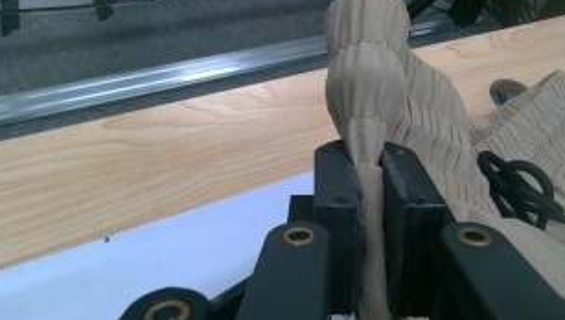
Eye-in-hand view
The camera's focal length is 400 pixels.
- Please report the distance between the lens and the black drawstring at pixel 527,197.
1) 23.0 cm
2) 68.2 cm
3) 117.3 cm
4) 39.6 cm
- 1
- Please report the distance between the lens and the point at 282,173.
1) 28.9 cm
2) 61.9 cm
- 1
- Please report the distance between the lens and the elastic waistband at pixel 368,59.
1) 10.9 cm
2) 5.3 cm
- 1
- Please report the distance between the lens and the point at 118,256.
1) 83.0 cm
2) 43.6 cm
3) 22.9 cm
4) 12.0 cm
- 3
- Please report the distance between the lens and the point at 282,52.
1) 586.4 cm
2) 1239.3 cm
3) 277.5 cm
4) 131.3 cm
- 4
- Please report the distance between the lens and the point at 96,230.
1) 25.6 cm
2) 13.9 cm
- 1
